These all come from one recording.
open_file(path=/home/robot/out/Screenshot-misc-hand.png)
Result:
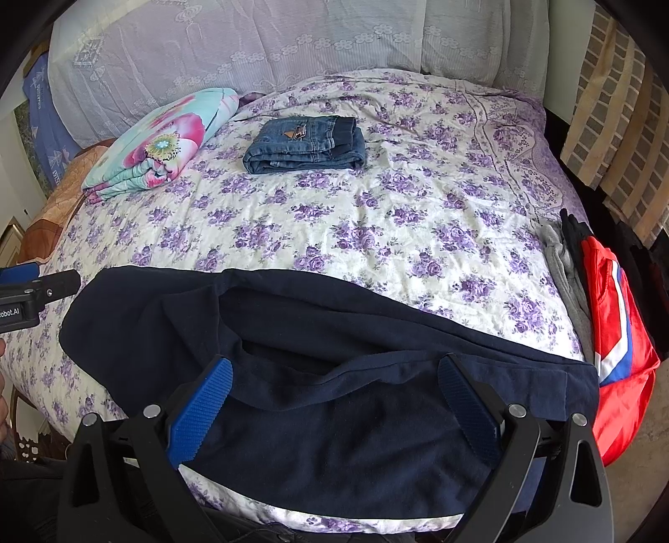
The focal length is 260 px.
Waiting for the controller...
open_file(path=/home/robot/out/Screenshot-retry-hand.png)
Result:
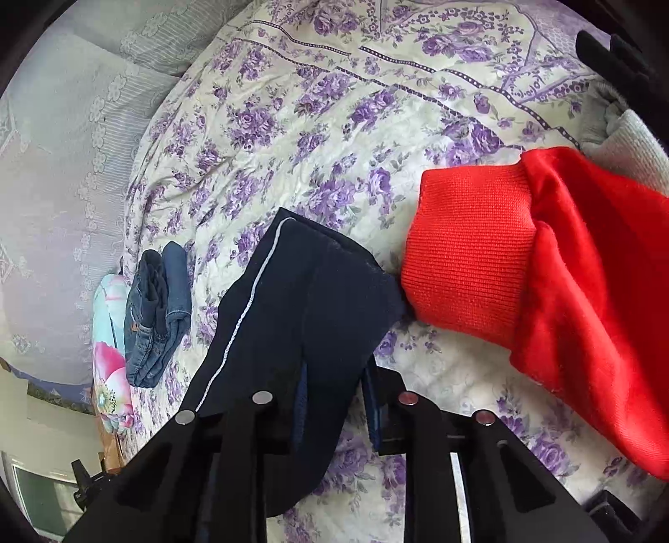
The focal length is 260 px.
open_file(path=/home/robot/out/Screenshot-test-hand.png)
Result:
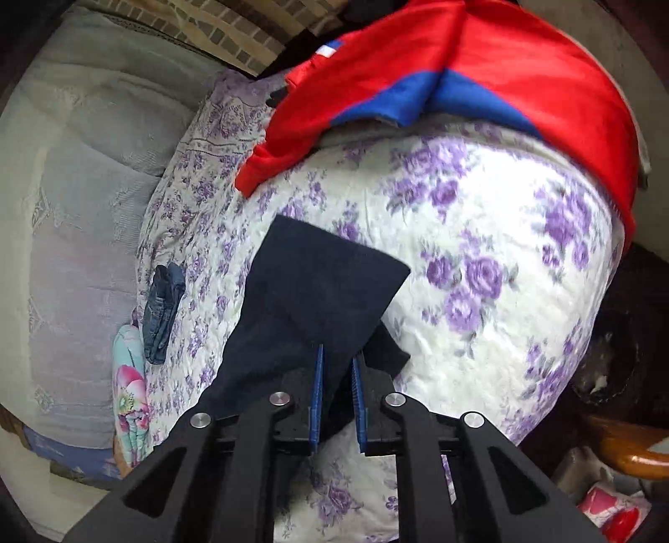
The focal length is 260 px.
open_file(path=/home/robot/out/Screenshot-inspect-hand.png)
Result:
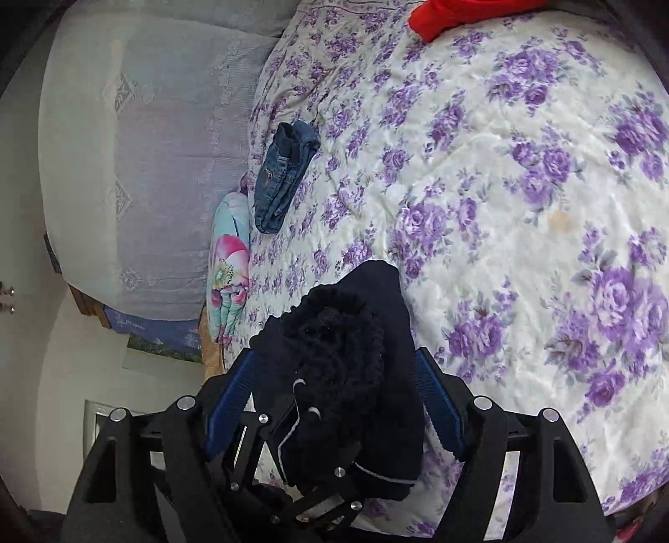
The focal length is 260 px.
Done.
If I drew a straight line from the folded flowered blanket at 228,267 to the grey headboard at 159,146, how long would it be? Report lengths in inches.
About 20.8 inches

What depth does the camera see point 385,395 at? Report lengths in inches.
About 5.8 inches

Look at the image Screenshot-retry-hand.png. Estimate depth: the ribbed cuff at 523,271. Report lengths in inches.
About 2.5 inches

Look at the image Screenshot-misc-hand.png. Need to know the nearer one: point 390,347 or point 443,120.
Point 390,347

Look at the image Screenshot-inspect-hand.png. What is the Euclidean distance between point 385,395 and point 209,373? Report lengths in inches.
About 39.7 inches

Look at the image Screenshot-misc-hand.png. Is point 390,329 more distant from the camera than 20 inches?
No

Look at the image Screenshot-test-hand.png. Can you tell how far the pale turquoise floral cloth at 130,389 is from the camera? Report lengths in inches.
About 21.7 inches

